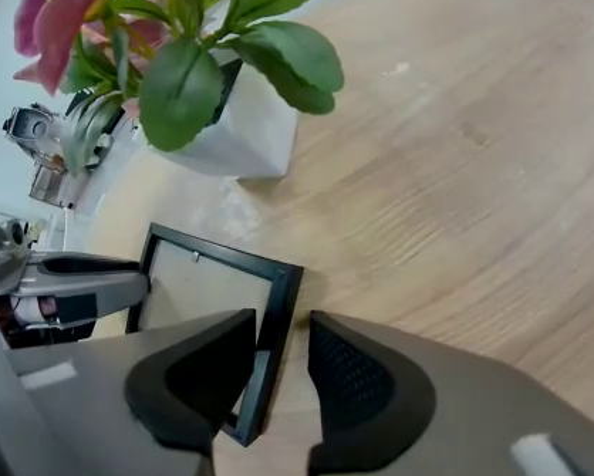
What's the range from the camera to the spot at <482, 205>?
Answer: about 0.097 meters
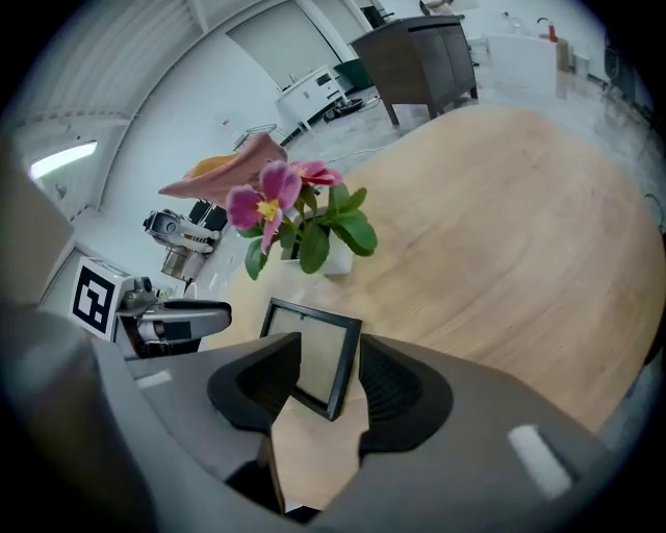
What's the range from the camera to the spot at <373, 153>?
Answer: about 1.036 meters
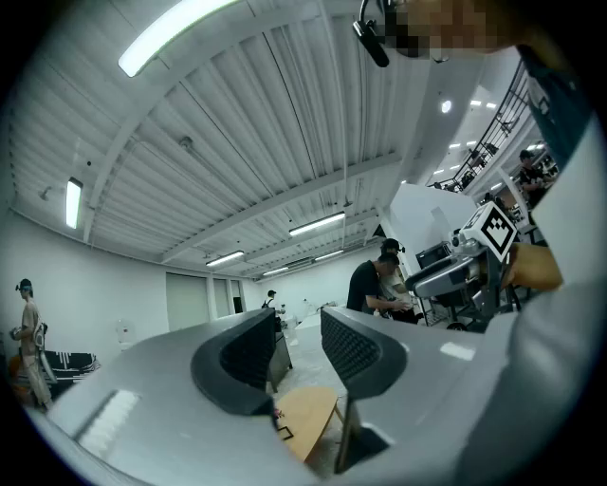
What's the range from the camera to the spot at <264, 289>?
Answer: about 5.404 meters
